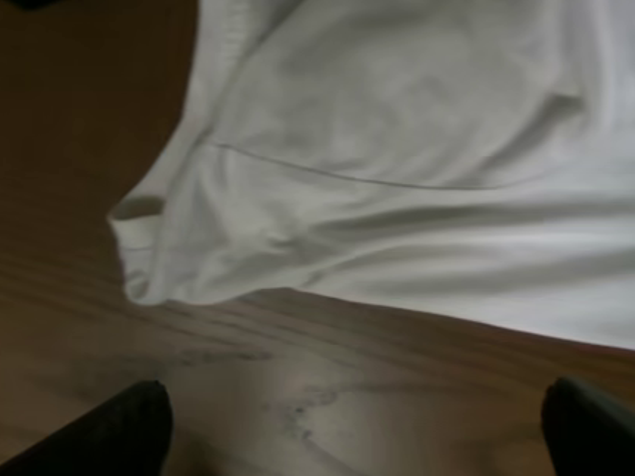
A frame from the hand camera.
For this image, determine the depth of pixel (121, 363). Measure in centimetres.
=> Approximately 25.5 cm.
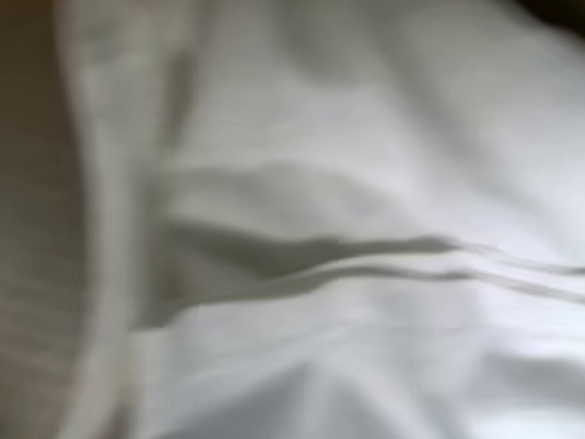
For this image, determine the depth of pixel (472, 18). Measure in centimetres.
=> Approximately 18.1 cm.
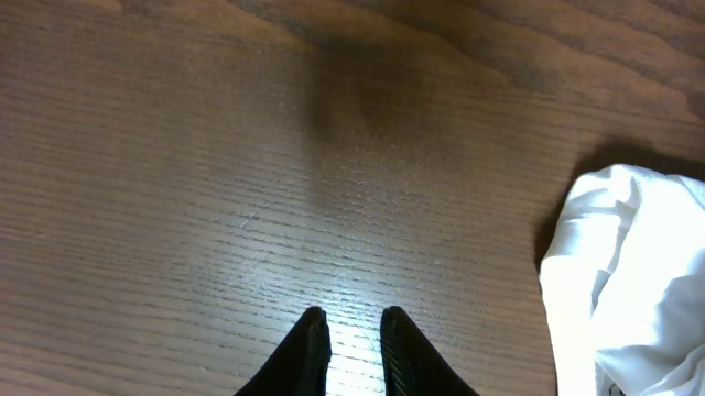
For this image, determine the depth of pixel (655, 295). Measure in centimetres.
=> Approximately 15.6 cm.
